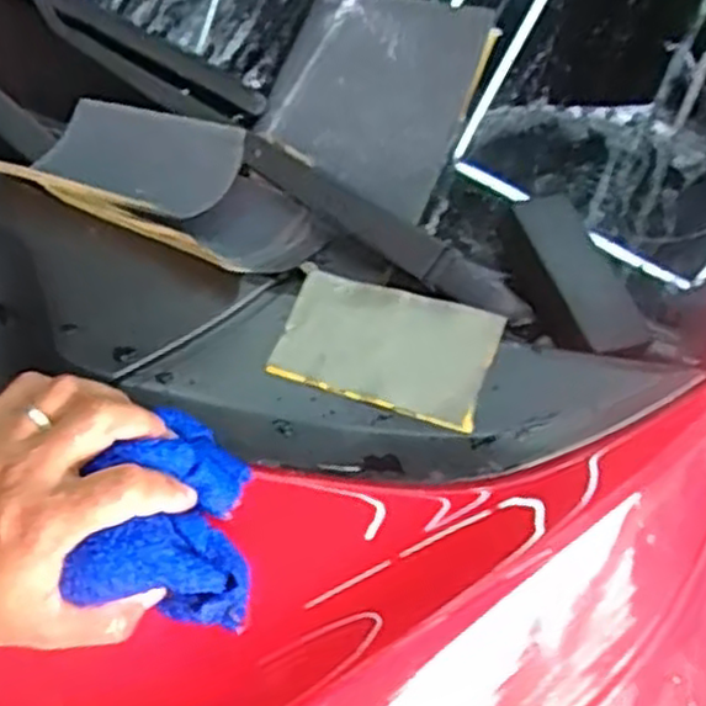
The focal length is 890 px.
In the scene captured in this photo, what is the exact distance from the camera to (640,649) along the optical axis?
45.7 cm

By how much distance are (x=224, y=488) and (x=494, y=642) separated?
0.524 feet

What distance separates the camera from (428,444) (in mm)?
476

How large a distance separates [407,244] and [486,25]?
0.169m

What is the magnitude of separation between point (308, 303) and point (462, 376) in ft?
0.328

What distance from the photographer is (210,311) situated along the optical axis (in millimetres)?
529

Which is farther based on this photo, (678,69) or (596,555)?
(678,69)

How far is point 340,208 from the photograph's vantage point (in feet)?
1.946

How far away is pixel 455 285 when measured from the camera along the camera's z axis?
0.535 meters

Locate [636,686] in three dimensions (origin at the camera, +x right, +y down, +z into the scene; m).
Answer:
(0.150, 0.177, 0.456)

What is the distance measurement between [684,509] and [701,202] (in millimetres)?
202

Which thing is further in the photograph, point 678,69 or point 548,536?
point 678,69

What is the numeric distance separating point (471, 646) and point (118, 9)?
56.3 cm

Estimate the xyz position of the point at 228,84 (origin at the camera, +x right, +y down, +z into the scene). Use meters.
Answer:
(-0.090, -0.189, 0.674)

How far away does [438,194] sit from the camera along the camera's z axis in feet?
1.971

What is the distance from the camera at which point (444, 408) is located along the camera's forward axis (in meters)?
0.483

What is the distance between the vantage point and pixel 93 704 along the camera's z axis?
427 millimetres

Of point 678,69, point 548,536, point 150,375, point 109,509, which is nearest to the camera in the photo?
point 109,509

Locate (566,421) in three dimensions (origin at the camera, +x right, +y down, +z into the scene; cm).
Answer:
(11.3, 3.8, 47.6)

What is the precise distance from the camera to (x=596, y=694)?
0.447 meters

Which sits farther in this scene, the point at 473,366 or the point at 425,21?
the point at 425,21

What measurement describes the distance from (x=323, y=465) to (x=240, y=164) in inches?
9.13

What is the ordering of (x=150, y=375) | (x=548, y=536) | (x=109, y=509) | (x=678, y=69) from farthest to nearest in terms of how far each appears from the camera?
(x=678, y=69), (x=150, y=375), (x=548, y=536), (x=109, y=509)
